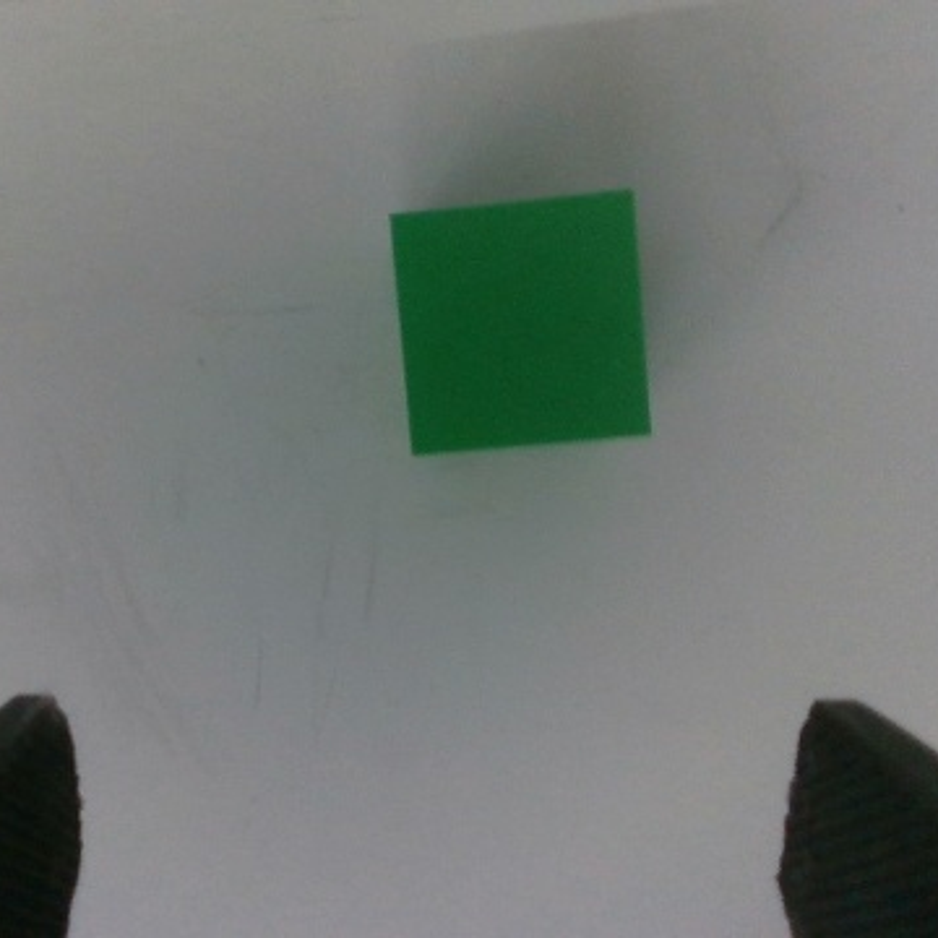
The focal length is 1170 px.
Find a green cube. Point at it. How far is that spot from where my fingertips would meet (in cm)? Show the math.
Where the fingertips would meet: pixel (422, 792), depth ≈ 11.9 cm
Green cube: pixel (514, 272), depth ≈ 23.2 cm
Ahead = object depth - fingertip depth = 23.2 - 11.9 = 11.3 cm
Right of the fingertips ≈ 2.5 cm
Down from the fingertips ≈ -7.2 cm
Total distance = sqrt(ahead^2 + right^2 + down^2) = sqrt(11.3^2 + 2.5^2 + (-7.2)^2) = 13.6 cm
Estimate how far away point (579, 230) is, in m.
0.23
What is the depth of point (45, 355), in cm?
28.8
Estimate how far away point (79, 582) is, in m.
0.29
